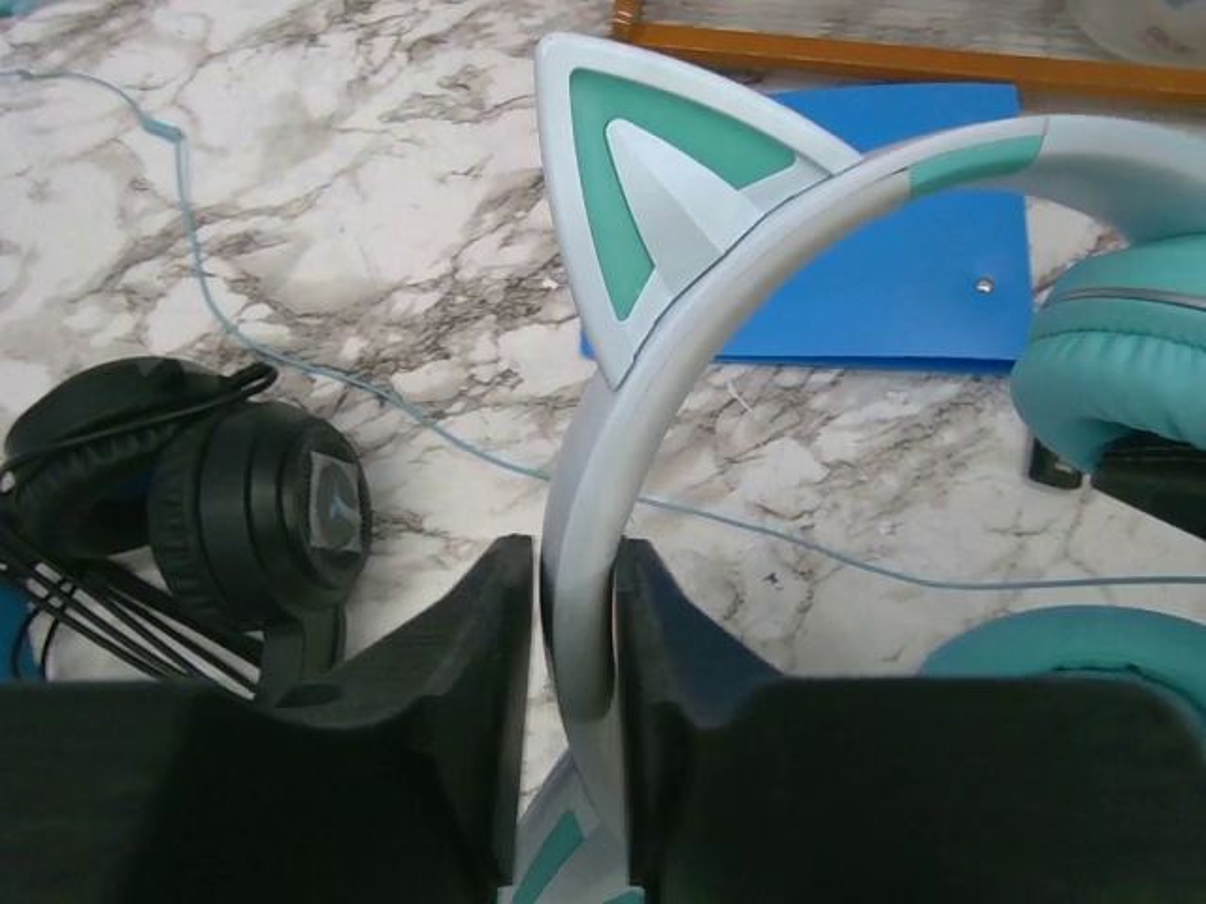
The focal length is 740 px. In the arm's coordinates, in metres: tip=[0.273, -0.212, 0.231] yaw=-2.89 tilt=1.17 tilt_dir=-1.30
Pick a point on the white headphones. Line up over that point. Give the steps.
White headphones: pixel (698, 193)
Where the gripper would land: (575, 554)
Offset right in the image ≈ 0.022 m
Offset up in the image ≈ 0.051 m
Image right, in the arm's axes = (cos(yaw), sin(yaw)) = (cos(-2.89), sin(-2.89)) = (-0.969, -0.249)
Image up, in the arm's axes = (-sin(yaw), cos(yaw)) = (0.249, -0.969)
Move = offset right × image right + offset up × image up = 0.022 × (-0.969, -0.249) + 0.051 × (0.249, -0.969) = (-0.009, -0.055) m
Target = tip + move = (0.273, -0.212) + (-0.009, -0.055) = (0.264, -0.267) m
Distance to move = √((-0.009)² + (-0.055)²) = 0.056 m
Lined up before moving (within 0.02 m)? 0.056 ≥ 0.02, so no
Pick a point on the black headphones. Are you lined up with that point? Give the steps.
Black headphones: pixel (153, 452)
Where the gripper would land: (575, 554)
Offset right in the image ≈ -0.181 m
Offset up in the image ≈ 0.063 m
Image right, in the arm's axes = (cos(yaw), sin(yaw)) = (cos(-2.89), sin(-2.89)) = (-0.969, -0.249)
Image up, in the arm's axes = (-sin(yaw), cos(yaw)) = (0.249, -0.969)
Move = offset right × image right + offset up × image up = -0.181 × (-0.969, -0.249) + 0.063 × (0.249, -0.969) = (0.191, -0.016) m
Target = tip + move = (0.273, -0.212) + (0.191, -0.016) = (0.464, -0.228) m
Distance to move = √(0.191² + (-0.016)²) = 0.192 m
Lined up (within 0.02 m)? 0.192 ≥ 0.02, so no
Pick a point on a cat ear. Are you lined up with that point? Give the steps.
Cat ear: pixel (668, 159)
Where the gripper would land: (575, 554)
Offset right in the image ≈ 0.018 m
Offset up in the image ≈ 0.056 m
Image right, in the arm's axes = (cos(yaw), sin(yaw)) = (cos(-2.89), sin(-2.89)) = (-0.969, -0.249)
Image up, in the arm's axes = (-sin(yaw), cos(yaw)) = (0.249, -0.969)
Move = offset right × image right + offset up × image up = 0.018 × (-0.969, -0.249) + 0.056 × (0.249, -0.969) = (-0.003, -0.059) m
Target = tip + move = (0.273, -0.212) + (-0.003, -0.059) = (0.270, -0.271) m
Distance to move = √((-0.003)² + (-0.059)²) = 0.059 m
Lined up (within 0.02 m)? 0.059 ≥ 0.02, so no
